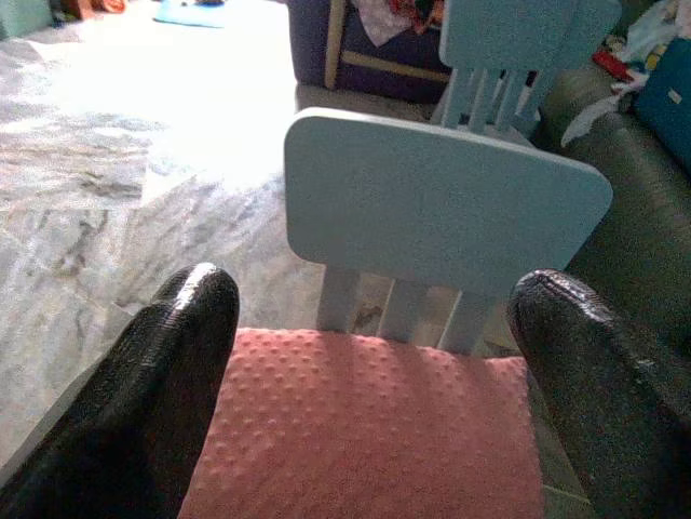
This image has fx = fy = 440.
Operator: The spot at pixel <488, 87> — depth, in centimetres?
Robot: Estimated at 115.7 centimetres.
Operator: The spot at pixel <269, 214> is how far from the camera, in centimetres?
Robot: I'd estimate 127.4 centimetres.
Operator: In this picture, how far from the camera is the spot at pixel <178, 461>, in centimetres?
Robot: Maybe 7.4 centimetres.
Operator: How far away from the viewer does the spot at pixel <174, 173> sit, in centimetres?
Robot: Roughly 134.0 centimetres.
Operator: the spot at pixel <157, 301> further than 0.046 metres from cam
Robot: Yes
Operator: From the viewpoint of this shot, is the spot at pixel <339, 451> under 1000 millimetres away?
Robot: Yes
